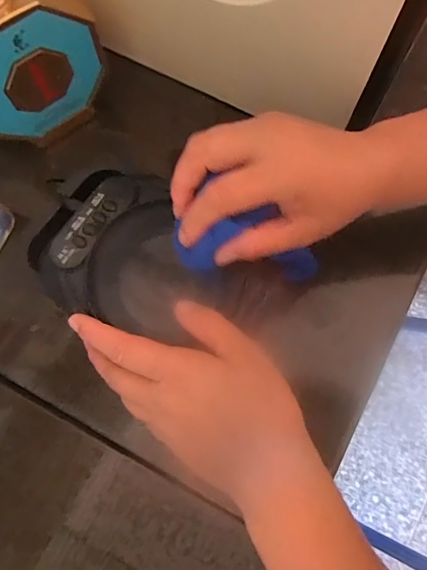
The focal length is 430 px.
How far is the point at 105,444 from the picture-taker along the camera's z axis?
370 mm

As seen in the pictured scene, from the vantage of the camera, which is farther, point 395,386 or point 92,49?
point 395,386

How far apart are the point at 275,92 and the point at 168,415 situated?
1.011ft

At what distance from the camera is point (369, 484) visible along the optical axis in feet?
2.328

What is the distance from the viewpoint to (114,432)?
1.211ft

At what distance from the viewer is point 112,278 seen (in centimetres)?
31.1

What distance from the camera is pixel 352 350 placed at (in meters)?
0.534

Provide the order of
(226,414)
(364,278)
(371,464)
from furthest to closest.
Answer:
(371,464) → (364,278) → (226,414)

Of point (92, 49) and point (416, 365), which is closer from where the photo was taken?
point (92, 49)

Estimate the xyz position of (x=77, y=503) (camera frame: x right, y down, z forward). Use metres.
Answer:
(-0.117, 0.186, 0.364)

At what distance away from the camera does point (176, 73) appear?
1.470ft

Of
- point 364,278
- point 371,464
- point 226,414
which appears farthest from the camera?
point 371,464

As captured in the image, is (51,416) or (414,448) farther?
(414,448)

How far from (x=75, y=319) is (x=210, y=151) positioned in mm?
144

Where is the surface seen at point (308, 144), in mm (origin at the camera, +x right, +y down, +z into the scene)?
(62, -91, 281)

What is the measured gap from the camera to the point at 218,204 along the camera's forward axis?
0.259 metres

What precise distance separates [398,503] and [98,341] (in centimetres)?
64.7

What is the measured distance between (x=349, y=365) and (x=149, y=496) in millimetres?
293

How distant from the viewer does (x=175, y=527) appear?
1.166 ft

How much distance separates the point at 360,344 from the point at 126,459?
314mm

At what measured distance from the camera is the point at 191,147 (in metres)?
0.272

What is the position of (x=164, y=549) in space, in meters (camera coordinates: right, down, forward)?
(-0.040, 0.218, 0.351)

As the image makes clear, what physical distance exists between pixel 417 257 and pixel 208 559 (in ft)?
1.267
